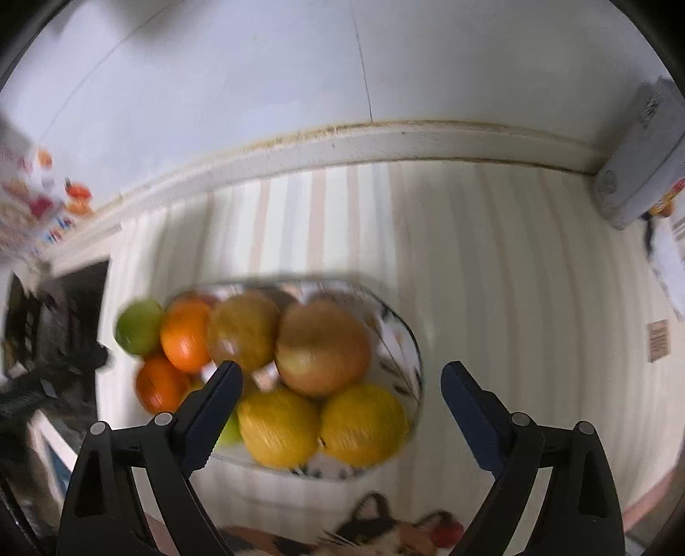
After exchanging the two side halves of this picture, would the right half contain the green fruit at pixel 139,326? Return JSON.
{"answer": "yes"}

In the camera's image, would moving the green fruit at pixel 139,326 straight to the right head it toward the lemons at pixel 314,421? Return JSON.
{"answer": "yes"}

